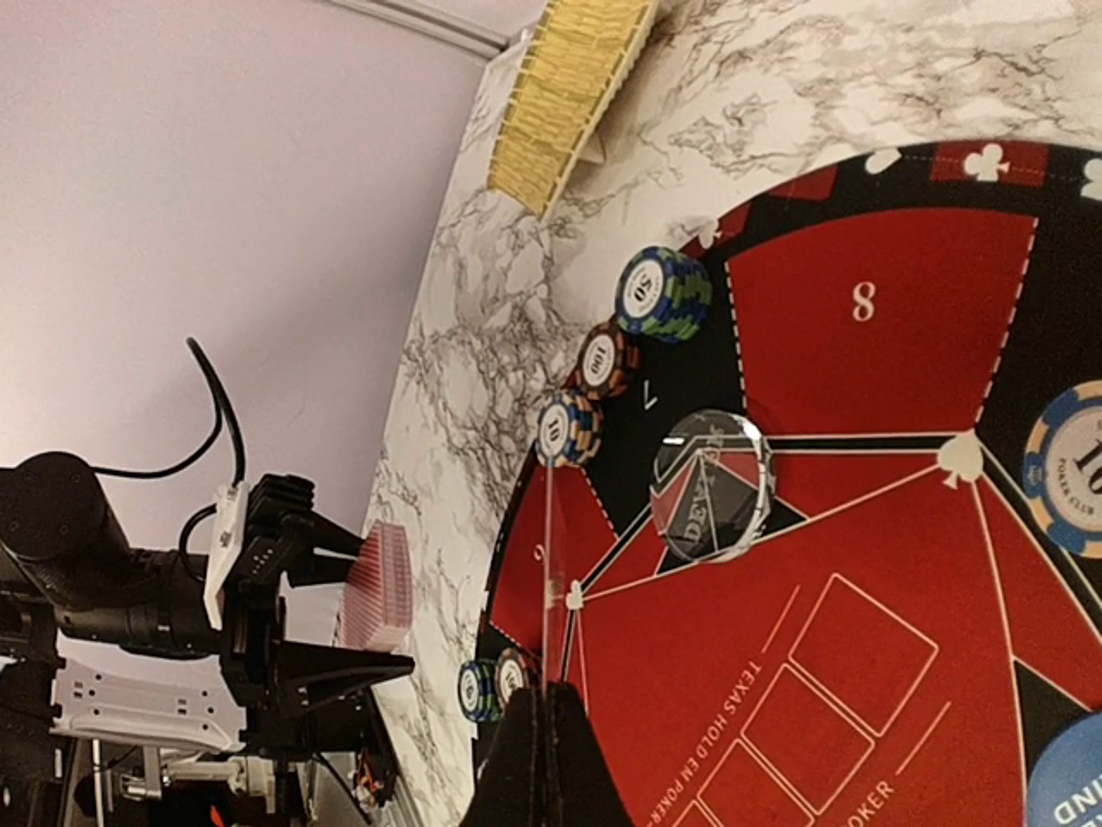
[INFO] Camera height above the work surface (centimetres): 18.0
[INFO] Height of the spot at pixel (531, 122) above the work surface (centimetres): 2.2
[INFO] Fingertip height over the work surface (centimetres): 12.5
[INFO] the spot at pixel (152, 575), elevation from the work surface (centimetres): 21.4
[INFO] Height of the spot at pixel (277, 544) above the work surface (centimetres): 15.3
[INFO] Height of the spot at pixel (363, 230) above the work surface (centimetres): 7.5
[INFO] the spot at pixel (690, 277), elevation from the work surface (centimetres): 1.6
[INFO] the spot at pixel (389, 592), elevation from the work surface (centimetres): 9.3
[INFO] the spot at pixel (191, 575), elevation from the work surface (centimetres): 19.2
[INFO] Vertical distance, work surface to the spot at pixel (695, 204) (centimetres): 0.0
